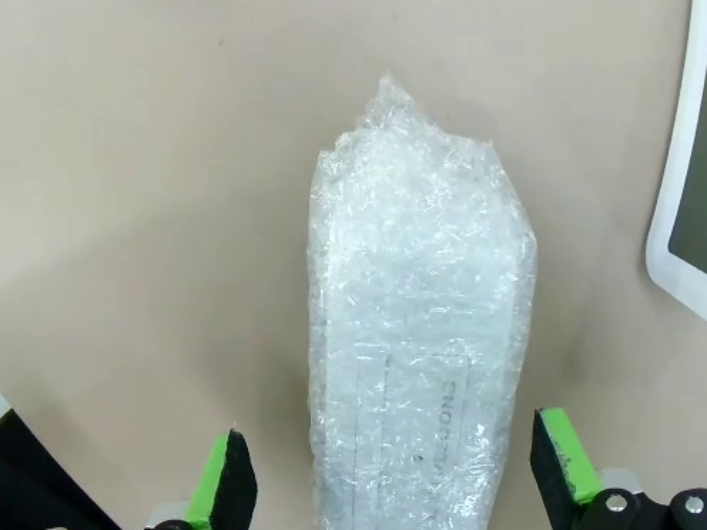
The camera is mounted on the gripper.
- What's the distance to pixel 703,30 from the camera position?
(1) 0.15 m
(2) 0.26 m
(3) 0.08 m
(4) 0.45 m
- 1
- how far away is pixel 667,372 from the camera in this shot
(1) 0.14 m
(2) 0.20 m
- 2
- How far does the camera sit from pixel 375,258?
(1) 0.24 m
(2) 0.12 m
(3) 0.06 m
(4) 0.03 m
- 2
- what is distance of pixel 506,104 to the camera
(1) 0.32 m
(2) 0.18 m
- 2
